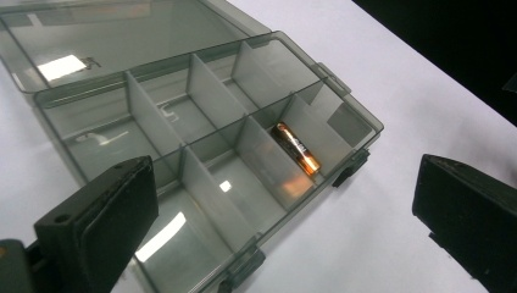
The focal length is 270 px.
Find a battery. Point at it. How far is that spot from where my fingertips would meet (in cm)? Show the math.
Where the fingertips would meet: pixel (281, 164), depth ≈ 11.4 cm
Battery: pixel (296, 149), depth ≈ 20.7 cm
Ahead = object depth − fingertip depth = 20.7 − 11.4 = 9.3 cm
Right of the fingertips ≈ 2.0 cm
Down from the fingertips ≈ -0.5 cm
Total distance = √(ahead² + right² + down²) = √(9.3² + 2.0² + (-0.5)²) = 9.5 cm
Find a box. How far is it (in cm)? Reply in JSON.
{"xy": [201, 147], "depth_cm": 16.0}
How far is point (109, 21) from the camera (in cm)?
24.1
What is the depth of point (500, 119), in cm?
38.3
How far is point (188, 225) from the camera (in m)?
0.16
